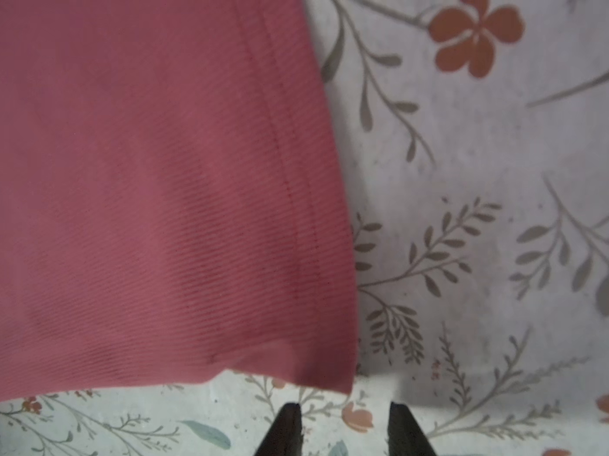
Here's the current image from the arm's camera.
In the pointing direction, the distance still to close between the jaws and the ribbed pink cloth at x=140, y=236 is 24 mm.
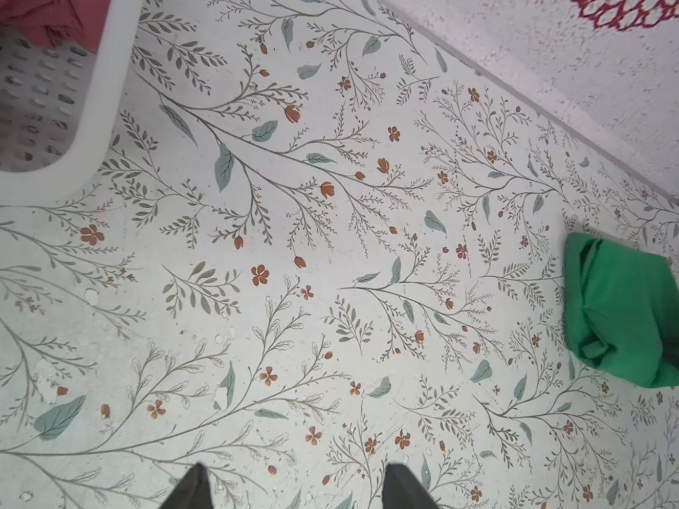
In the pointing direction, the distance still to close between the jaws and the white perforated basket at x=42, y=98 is 216 mm.
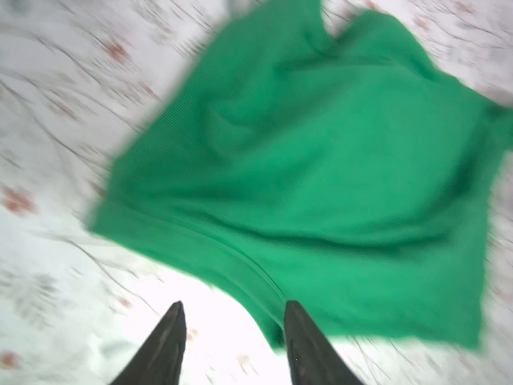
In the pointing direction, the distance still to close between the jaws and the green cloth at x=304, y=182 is 118 mm.
